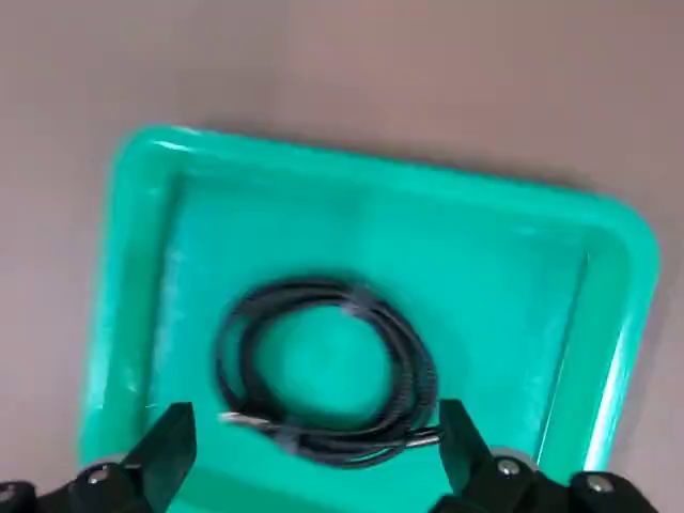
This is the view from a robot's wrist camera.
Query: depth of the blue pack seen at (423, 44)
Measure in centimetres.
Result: I can't find the blue pack in this picture.
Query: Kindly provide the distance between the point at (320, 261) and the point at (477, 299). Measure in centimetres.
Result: ~10.9cm
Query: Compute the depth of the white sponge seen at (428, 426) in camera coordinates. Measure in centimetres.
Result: This image doesn't seem to have a white sponge in it.
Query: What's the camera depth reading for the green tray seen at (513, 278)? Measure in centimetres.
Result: ~26.9cm
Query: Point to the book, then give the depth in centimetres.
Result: I don't see the book anywhere in the frame.
